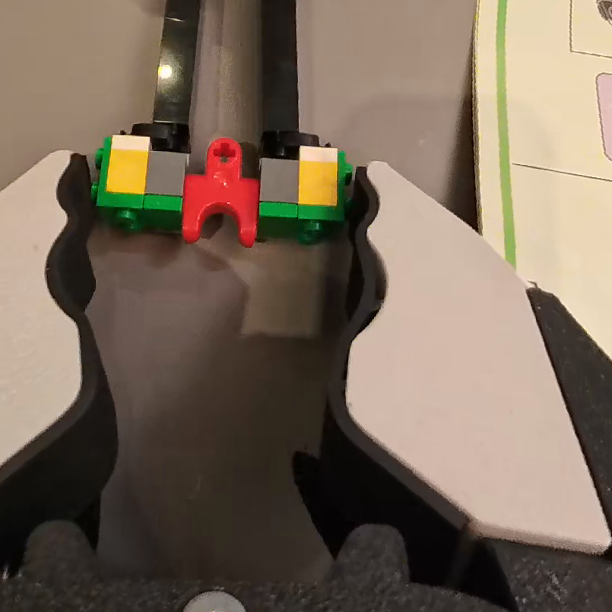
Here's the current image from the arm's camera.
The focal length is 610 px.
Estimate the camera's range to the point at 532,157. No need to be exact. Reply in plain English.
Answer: Roughly 0.15 m.
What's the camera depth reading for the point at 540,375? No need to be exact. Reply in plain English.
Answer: Depth: 0.08 m.
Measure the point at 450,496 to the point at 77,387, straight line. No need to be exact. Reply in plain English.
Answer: Approximately 0.04 m.
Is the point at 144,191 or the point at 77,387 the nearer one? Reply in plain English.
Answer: The point at 77,387, by the look of it.
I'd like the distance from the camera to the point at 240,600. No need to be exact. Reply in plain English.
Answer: The depth is 0.06 m.
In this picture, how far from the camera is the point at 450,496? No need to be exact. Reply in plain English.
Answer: 0.07 m from the camera.
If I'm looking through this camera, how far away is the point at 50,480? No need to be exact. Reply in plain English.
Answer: 0.07 m.
